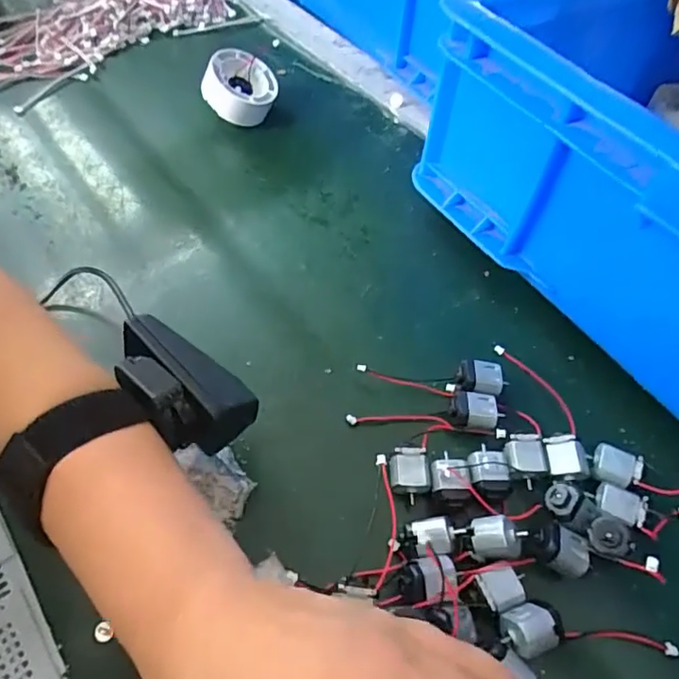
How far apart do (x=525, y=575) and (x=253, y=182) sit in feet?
1.047

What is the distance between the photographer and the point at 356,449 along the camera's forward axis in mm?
300

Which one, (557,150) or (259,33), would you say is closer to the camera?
(557,150)

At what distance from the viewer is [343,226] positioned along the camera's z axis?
15.33 inches

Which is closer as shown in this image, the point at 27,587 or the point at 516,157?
the point at 27,587

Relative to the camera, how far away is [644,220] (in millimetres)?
259

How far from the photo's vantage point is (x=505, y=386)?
31.3 centimetres

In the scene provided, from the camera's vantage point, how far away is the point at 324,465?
296 mm

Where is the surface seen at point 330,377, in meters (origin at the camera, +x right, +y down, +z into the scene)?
(-0.005, 0.022, 0.322)

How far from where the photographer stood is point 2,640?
0.239 metres

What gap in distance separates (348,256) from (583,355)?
15.9cm

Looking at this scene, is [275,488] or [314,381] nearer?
[275,488]

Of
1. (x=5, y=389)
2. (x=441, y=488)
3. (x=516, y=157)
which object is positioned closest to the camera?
(x=5, y=389)

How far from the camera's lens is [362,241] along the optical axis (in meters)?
0.382

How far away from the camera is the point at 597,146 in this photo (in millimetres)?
254

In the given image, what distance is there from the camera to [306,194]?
16.08 inches

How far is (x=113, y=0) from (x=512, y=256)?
0.443 meters

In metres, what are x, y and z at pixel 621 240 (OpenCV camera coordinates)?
(0.139, -0.049, 0.278)

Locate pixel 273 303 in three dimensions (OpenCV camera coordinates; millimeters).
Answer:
(-43, -23, 353)

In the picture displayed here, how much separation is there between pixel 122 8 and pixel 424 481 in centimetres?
50.3

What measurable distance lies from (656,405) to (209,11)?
51.4 centimetres

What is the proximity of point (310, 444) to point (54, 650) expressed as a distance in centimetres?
14.6

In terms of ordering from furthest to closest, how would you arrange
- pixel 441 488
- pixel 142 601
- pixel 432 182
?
1. pixel 432 182
2. pixel 441 488
3. pixel 142 601
